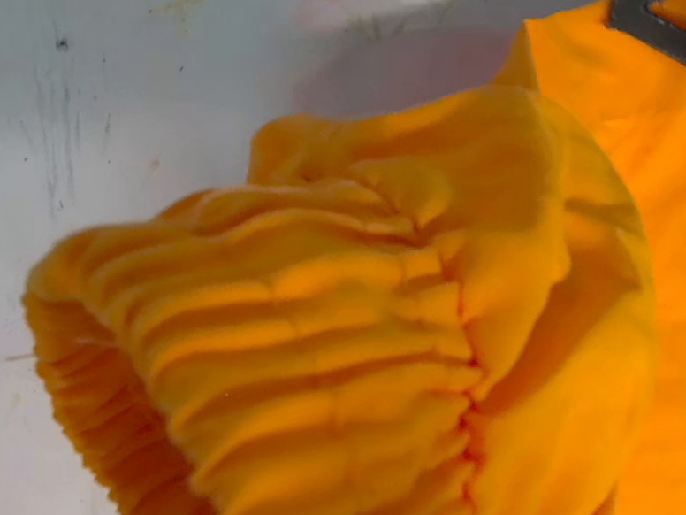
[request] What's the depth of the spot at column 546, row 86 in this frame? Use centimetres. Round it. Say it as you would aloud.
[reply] twenty-seven centimetres
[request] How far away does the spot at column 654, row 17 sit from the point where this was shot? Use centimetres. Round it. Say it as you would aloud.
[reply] twenty-four centimetres
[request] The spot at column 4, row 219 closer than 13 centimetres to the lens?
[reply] no
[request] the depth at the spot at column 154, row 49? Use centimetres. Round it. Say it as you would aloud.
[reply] thirty centimetres
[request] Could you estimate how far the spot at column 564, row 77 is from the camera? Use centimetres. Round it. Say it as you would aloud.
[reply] twenty-seven centimetres
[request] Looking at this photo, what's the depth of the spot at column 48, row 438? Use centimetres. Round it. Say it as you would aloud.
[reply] twenty-eight centimetres
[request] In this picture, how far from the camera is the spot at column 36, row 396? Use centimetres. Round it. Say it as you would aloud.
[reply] twenty-eight centimetres
